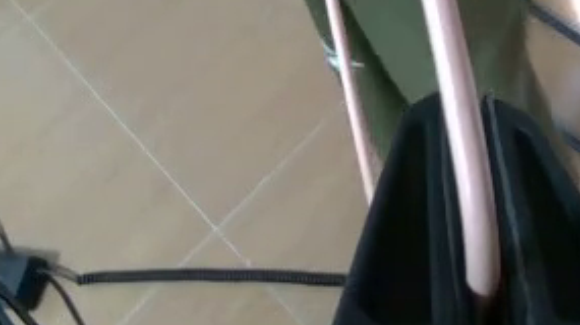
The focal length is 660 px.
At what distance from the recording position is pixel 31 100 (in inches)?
60.98

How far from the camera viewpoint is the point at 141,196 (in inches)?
51.95

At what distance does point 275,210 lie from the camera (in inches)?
46.28

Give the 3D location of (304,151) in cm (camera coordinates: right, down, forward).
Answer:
(3.0, -1.9, 119.0)

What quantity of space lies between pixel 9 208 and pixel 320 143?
2.240ft

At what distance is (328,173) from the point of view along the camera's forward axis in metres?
1.153

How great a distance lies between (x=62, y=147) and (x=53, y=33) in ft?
0.986

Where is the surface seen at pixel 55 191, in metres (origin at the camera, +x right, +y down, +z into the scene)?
(-0.450, 0.058, 1.422)

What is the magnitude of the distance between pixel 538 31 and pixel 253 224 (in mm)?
591

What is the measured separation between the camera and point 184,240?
1239mm

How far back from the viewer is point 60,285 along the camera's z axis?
1.301 metres

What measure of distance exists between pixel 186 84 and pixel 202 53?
0.231 feet

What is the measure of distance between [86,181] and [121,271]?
0.711 ft

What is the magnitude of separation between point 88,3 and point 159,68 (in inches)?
11.75

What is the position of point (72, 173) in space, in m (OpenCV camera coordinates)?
(-0.420, 0.022, 1.420)

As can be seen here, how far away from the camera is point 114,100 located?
143.9 cm

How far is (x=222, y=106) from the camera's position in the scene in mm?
1309

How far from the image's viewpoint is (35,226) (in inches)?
55.53
